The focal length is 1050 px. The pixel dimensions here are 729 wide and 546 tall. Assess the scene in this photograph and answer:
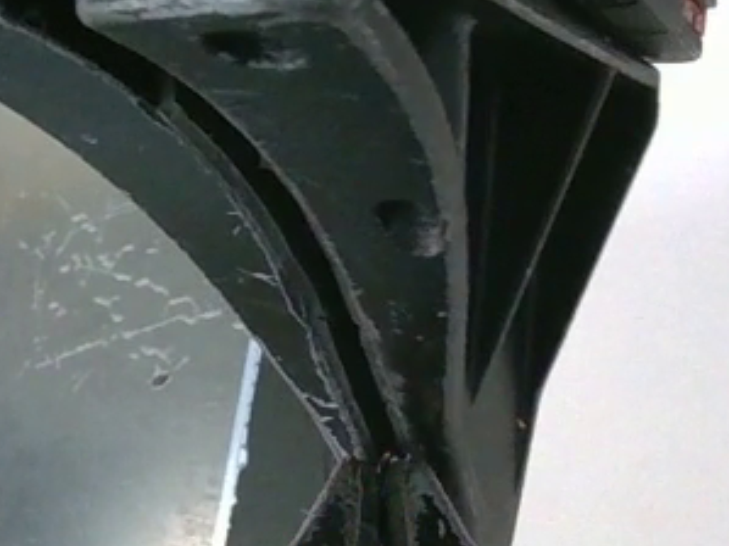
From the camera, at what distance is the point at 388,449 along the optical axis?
144 mm

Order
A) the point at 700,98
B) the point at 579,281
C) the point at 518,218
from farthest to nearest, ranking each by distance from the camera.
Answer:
the point at 700,98
the point at 579,281
the point at 518,218

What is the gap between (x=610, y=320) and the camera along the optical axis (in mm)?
464

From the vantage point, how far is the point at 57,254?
0.682 metres

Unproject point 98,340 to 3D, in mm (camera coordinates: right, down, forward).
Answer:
(-158, 41, 631)

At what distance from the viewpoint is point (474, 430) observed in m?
0.145

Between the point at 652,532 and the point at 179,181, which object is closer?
the point at 179,181

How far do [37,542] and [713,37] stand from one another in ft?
1.472

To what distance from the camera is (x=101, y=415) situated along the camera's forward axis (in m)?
0.605

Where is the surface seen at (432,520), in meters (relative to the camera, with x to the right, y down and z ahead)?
(0.008, 0.028, 0.115)

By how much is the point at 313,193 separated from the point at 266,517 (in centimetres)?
42.9

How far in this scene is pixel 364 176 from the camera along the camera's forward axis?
0.103 m

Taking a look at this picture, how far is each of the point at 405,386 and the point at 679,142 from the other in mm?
382

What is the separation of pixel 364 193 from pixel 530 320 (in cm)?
6.5

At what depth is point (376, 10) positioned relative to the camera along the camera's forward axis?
0.078 meters

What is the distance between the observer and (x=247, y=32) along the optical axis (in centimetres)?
8.1

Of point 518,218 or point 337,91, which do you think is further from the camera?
point 518,218

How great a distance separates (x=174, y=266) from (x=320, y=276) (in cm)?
50.6

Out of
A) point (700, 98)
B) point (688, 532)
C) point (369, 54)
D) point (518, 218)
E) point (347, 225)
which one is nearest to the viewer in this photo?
point (369, 54)

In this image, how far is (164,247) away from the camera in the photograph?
629mm

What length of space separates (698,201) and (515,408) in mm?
329

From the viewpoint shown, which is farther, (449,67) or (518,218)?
(518,218)

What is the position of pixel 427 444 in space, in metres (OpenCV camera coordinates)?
(0.009, 0.023, 0.139)
